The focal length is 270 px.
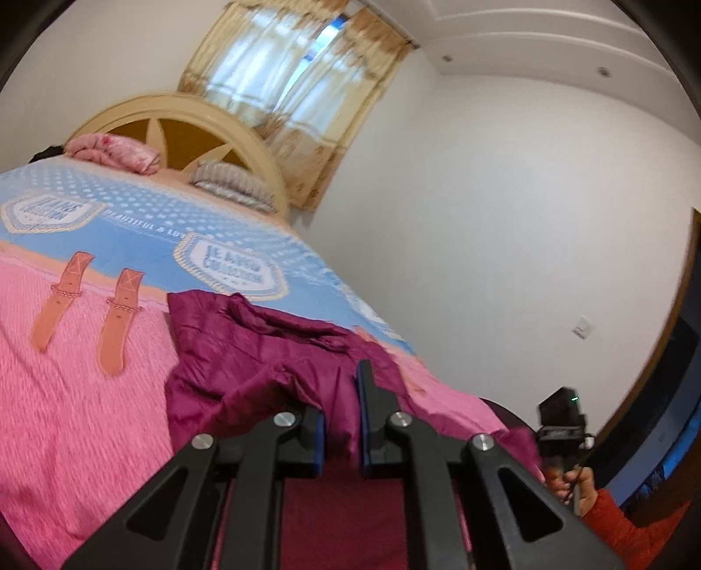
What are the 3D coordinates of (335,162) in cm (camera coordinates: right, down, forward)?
(-4.8, -103.1, 190.5)

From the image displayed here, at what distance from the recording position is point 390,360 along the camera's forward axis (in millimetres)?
552

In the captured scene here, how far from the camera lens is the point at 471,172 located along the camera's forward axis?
150.7 cm

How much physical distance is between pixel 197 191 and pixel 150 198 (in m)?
0.504

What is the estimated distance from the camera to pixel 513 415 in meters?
0.695

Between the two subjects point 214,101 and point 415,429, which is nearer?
point 415,429

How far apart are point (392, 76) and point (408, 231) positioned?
4.525 ft

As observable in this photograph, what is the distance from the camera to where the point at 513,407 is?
1.060 meters

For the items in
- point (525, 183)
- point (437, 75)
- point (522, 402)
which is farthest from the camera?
point (437, 75)

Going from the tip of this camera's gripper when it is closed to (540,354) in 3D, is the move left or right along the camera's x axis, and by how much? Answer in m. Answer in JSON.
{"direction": "right", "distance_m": 0.988}

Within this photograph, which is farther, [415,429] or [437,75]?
[437,75]

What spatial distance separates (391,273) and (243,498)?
1.911m

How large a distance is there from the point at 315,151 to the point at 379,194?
2.202 feet

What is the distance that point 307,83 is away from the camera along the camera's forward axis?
1.477 metres

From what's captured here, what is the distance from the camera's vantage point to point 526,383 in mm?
1041

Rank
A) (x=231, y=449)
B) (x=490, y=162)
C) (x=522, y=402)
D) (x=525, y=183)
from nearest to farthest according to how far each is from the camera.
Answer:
(x=231, y=449) < (x=522, y=402) < (x=525, y=183) < (x=490, y=162)

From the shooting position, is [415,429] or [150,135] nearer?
[415,429]

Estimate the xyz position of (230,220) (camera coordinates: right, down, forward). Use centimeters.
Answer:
(-47.8, -31.5, 103.8)

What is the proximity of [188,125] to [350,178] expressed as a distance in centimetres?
136.7

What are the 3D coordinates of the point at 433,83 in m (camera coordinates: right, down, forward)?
(0.886, -2.024, 1.840)

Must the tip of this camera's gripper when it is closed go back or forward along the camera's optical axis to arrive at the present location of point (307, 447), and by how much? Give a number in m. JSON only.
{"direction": "back", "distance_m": 0.061}

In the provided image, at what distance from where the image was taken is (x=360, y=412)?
0.085 m

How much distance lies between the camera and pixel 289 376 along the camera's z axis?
95 millimetres

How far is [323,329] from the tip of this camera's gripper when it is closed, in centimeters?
41.8

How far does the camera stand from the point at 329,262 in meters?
2.419

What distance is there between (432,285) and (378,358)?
1206 mm

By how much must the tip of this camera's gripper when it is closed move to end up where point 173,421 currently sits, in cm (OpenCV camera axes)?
(-17.0, 9.4, 7.4)
